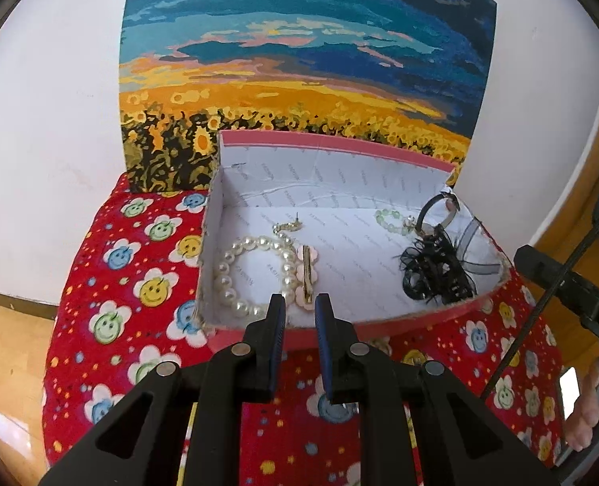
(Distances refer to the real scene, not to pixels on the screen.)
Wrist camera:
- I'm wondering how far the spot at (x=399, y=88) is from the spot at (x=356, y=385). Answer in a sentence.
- I get 31 cm.
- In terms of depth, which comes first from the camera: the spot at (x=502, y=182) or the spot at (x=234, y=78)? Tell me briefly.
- The spot at (x=234, y=78), it seems.
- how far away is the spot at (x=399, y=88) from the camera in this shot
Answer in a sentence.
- The depth is 24 cm.
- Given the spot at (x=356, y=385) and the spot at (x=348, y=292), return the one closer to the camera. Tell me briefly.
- Should be the spot at (x=356, y=385).
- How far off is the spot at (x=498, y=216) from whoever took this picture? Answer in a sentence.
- The depth is 51 cm.
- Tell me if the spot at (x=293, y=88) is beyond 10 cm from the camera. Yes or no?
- Yes.
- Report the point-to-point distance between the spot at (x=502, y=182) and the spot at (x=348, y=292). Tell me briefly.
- approx 55 cm
